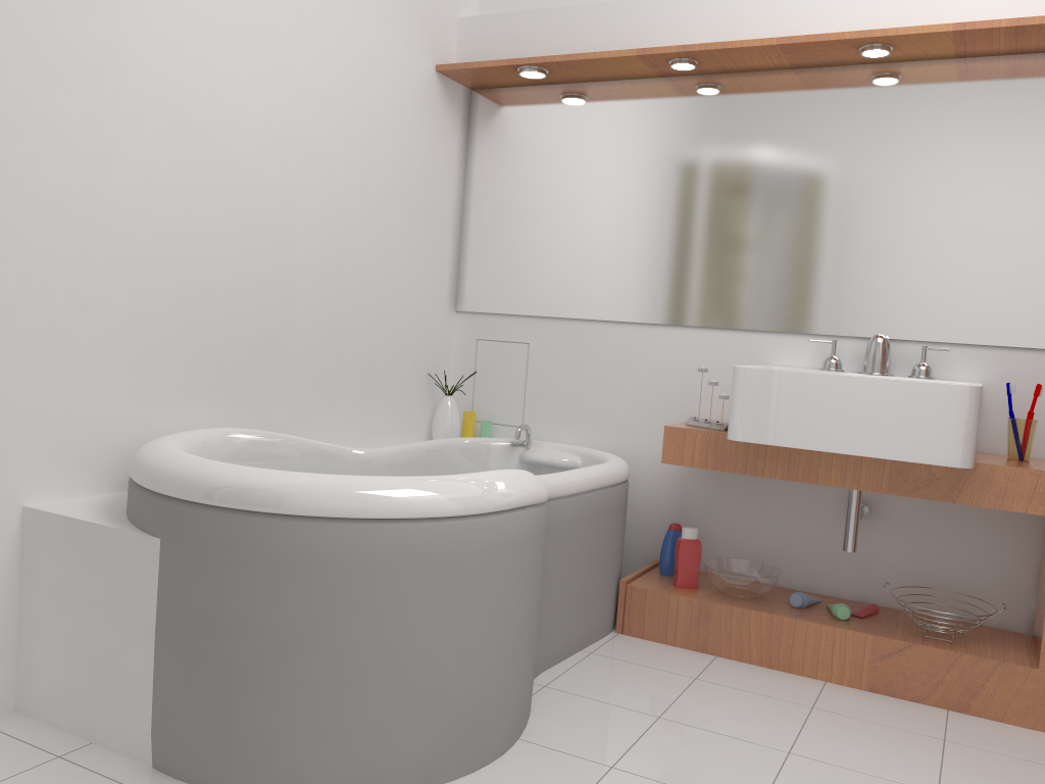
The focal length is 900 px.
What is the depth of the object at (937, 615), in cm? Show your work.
Edge pixels: (884, 584), (1002, 611)
Physical span ≈ 36.3 cm
Span in the image = √((1002 - 884)² + (611 - 584)²) = 121 px
Distance from the camera = focal length · physical span / span in the image = 900 · 36.3 / 121 = 270.0 cm
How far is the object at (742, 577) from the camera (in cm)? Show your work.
Edge pixels: (705, 565), (779, 575)
Physical span ≈ 24.6 cm
Span in the image = √((779 - 705)² + (575 - 565)²) = 75 px
Distance from the camera = focal length · physical span / span in the image = 900 · 24.6 / 75 = 295.2 cm
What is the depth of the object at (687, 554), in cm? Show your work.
Edge pixels: (690, 527), (685, 589)
Physical span ≈ 20.7 cm
Span in the image = √((690 - 685)² + (589 - 527)²) = 62 px
Distance from the camera = focal length · physical span / span in the image = 900 · 20.7 / 62 = 300.5 cm
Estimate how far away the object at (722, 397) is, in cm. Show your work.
Edge pixels: (708, 368), (696, 426)
Physical span ≈ 19.6 cm
Span in the image = √((708 - 696)² + (426 - 368)²) = 59 px
Distance from the camera = focal length · physical span / span in the image = 900 · 19.6 / 59 = 299.0 cm
